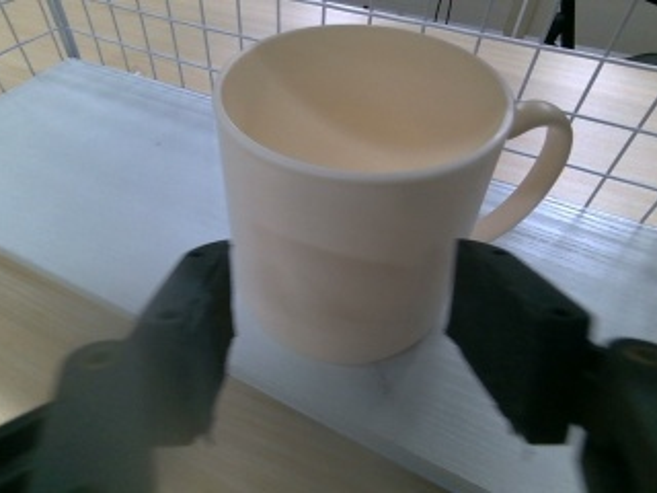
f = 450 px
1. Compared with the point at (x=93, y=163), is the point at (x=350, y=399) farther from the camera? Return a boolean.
false
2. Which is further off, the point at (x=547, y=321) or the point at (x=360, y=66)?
point at (x=360, y=66)
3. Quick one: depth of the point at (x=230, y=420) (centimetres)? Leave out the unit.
17
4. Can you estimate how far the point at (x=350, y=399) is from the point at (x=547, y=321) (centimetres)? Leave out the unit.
10
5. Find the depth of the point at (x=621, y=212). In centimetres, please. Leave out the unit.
25
